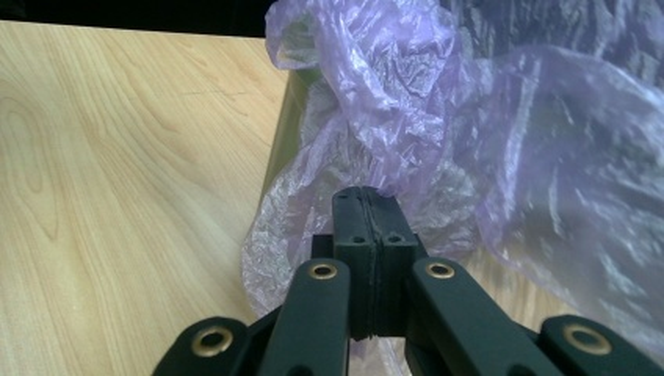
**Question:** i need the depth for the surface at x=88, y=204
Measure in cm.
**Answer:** 27.9 centimeters

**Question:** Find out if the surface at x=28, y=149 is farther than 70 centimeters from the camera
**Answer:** no

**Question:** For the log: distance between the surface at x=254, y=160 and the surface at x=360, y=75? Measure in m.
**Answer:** 0.293 meters

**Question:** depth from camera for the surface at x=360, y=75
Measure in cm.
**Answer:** 11.6 centimeters

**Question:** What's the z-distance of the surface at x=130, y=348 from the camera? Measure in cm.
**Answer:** 22.2 centimeters

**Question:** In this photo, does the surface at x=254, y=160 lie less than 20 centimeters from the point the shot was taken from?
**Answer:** no

